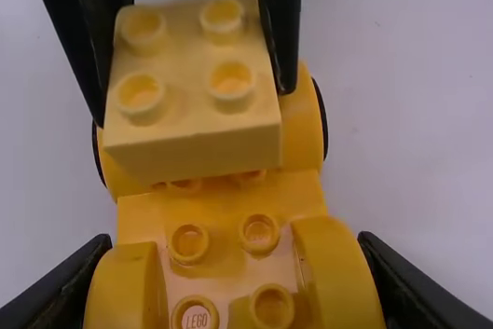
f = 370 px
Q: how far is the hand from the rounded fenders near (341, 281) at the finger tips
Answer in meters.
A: 0.033m
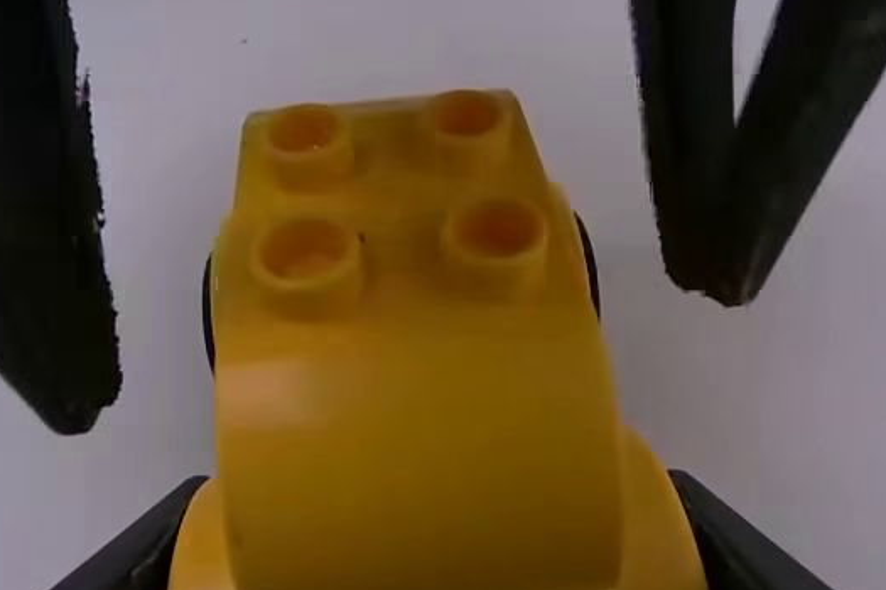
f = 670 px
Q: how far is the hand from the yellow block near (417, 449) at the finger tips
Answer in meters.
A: 0.046m
